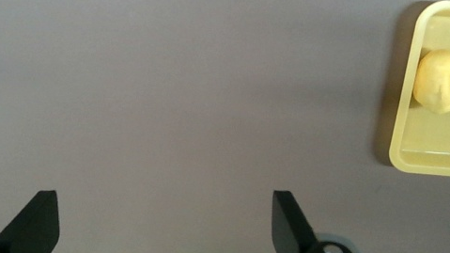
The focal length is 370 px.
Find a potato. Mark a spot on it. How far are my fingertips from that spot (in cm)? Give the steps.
Where the fingertips would meet: pixel (166, 215), depth ≈ 16.4 cm
Potato: pixel (440, 75), depth ≈ 50.1 cm
Forward = object depth - fingertip depth = 50.1 - 16.4 = 33.7 cm
Right of the fingertips ≈ 35.9 cm
Down from the fingertips ≈ -6.4 cm
Total distance = √(forward² + right² + down²) = √(33.7² + 35.9² + (-6.4)²) = 49.7 cm
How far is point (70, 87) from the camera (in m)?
0.614
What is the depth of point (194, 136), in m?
0.612
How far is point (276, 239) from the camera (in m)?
0.145
